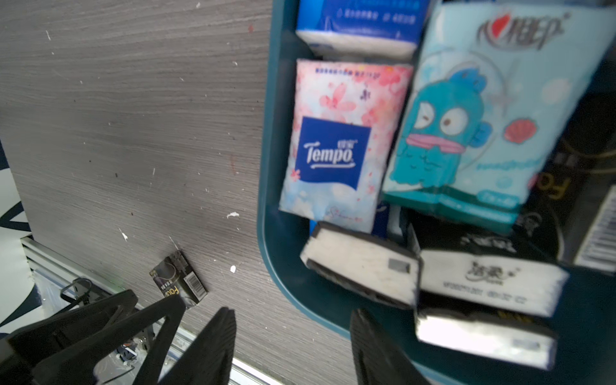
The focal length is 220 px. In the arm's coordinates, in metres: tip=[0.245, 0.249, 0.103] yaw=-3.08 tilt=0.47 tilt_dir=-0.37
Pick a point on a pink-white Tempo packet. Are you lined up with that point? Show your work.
Pink-white Tempo packet: at (336, 147)
Going straight down, the gripper lands at: (346, 230)
Offset right in the picture ≈ 0.004 m
Offset up in the picture ≈ 0.068 m
Picture right, in the arm's axes = (cos(yaw), sin(yaw)) = (cos(-3.08), sin(-3.08)) = (-0.998, -0.062)
Picture up, in the arm's axes = (-sin(yaw), cos(yaw)) = (0.062, -0.998)
Move = offset right × picture right + offset up × picture up = 0.004 × (-0.998, -0.062) + 0.068 × (0.062, -0.998) = (0.000, -0.068) m
New position = tip + move = (0.245, 0.249) + (0.000, -0.068) = (0.245, 0.181) m
Length of the move = √(0.000² + (-0.068)²) = 0.068 m
Lined up (within 0.02 m)? 0.068 ≥ 0.02, so no
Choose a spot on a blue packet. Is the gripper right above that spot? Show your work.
Blue packet: at (360, 26)
Going straight down, the gripper lands at: (346, 230)
Offset right in the picture ≈ 0.012 m
Offset up in the picture ≈ 0.111 m
Picture right, in the arm's axes = (cos(yaw), sin(yaw)) = (cos(-3.08), sin(-3.08)) = (-0.998, -0.062)
Picture up, in the arm's axes = (-sin(yaw), cos(yaw)) = (0.062, -0.998)
Move = offset right × picture right + offset up × picture up = 0.012 × (-0.998, -0.062) + 0.111 × (0.062, -0.998) = (-0.005, -0.112) m
New position = tip + move = (0.245, 0.249) + (-0.005, -0.112) = (0.240, 0.137) m
Length of the move = √((-0.005)² + (-0.112)²) = 0.112 m
Lined up (within 0.02 m)? 0.112 ≥ 0.02, so no
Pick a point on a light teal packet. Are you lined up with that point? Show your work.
Light teal packet: at (483, 116)
Going straight down, the gripper lands at: (346, 230)
Offset right in the picture ≈ 0.058 m
Offset up in the picture ≈ 0.080 m
Picture right, in the arm's axes = (cos(yaw), sin(yaw)) = (cos(-3.08), sin(-3.08)) = (-0.998, -0.062)
Picture up, in the arm's axes = (-sin(yaw), cos(yaw)) = (0.062, -0.998)
Move = offset right × picture right + offset up × picture up = 0.058 × (-0.998, -0.062) + 0.080 × (0.062, -0.998) = (-0.053, -0.083) m
New position = tip + move = (0.245, 0.249) + (-0.053, -0.083) = (0.192, 0.166) m
Length of the move = √((-0.053)² + (-0.083)²) = 0.098 m
Lined up (within 0.02 m)? 0.098 ≥ 0.02, so no
